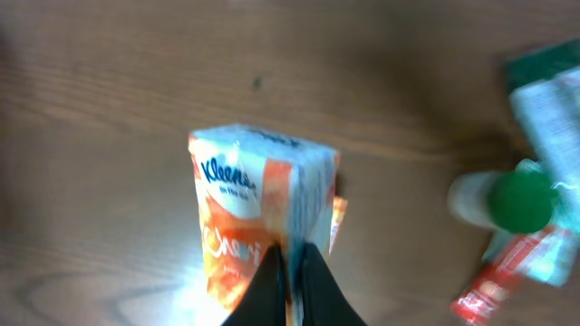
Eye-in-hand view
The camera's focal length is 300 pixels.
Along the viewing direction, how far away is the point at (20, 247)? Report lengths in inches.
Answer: About 14.3 inches
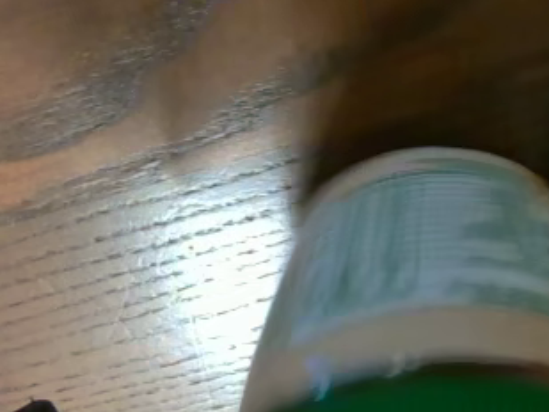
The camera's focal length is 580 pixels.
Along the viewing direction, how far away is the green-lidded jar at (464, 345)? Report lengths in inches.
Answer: About 2.7 inches
